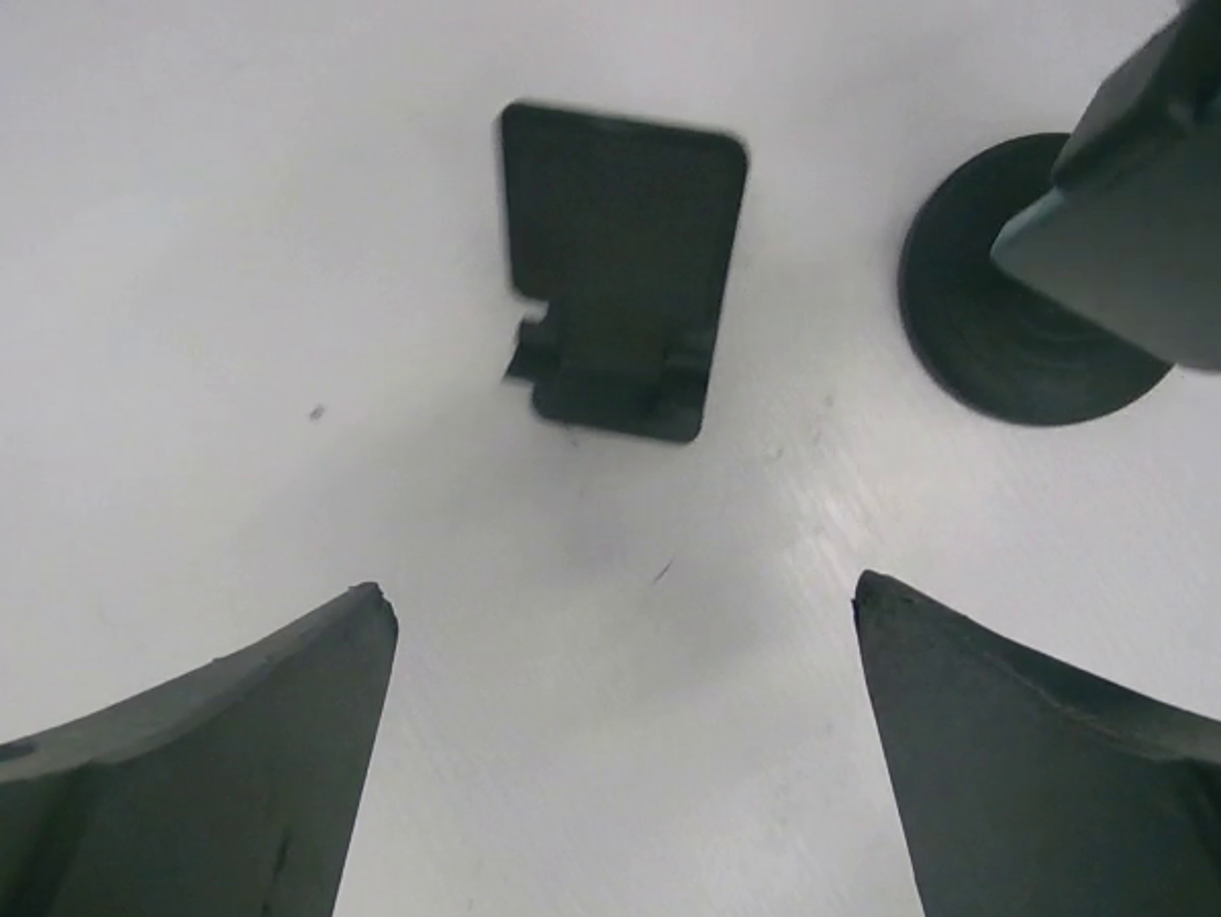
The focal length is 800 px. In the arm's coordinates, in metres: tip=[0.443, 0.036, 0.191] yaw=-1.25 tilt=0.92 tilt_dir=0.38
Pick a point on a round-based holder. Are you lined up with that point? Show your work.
Round-based holder: at (1021, 358)
Where the gripper would land if lowered vertically: (664, 557)
Offset right in the image: about 0.137 m
Offset up in the image: about 0.076 m
Image right, in the arm's axes = (cos(yaw), sin(yaw)) = (cos(-1.25), sin(-1.25)) = (0.315, -0.949)
Image up, in the arm's axes = (-sin(yaw), cos(yaw)) = (0.949, 0.315)
Move = offset right * image right + offset up * image up = 0.137 * (0.315, -0.949) + 0.076 * (0.949, 0.315) = (0.115, -0.106) m
Goal = tip + move = (0.443, 0.036) + (0.115, -0.106) = (0.558, -0.070) m
Length of the move = sqrt(0.115^2 + (-0.106)^2) = 0.156 m
Lined up (within 0.02 m)? 0.156 >= 0.02, so no
